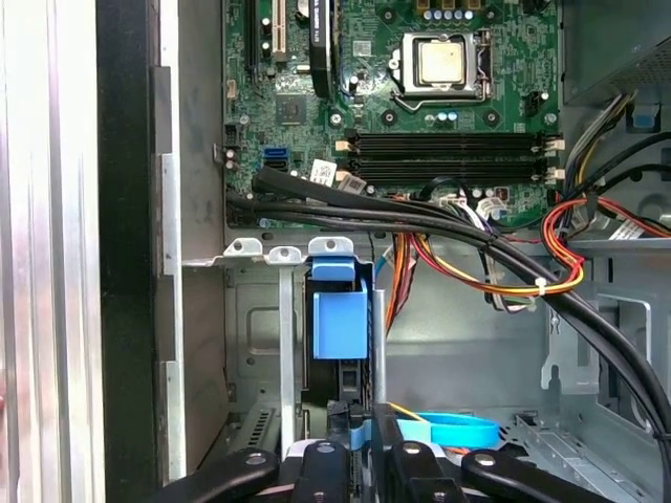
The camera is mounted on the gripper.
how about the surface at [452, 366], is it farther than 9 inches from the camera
yes
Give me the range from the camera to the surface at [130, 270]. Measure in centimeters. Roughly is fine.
15 centimeters
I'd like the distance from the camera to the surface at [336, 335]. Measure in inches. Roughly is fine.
6 inches
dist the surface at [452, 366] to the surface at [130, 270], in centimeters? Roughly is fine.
25 centimeters
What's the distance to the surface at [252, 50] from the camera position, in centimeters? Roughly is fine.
30 centimeters
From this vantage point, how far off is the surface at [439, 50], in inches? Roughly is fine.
12 inches
